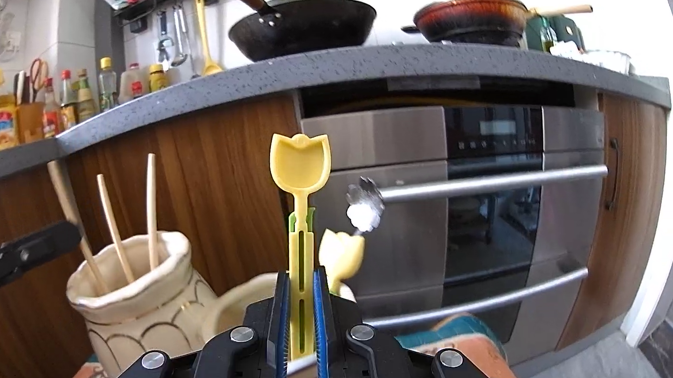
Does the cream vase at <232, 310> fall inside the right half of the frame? no
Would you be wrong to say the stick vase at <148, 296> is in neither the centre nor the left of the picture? yes
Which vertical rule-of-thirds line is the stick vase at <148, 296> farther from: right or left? right
